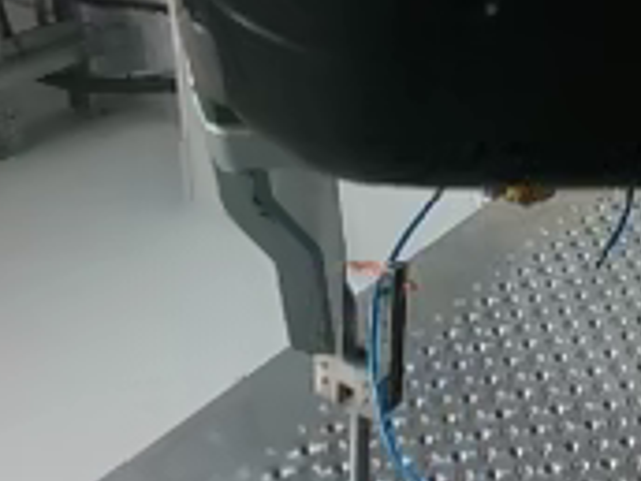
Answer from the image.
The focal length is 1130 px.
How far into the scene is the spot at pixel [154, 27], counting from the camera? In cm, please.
227 cm.
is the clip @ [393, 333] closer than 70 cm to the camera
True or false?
True.
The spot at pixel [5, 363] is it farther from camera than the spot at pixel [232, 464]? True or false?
True.
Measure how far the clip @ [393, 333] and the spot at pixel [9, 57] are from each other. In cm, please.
192 cm.
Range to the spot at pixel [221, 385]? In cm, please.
166 cm.
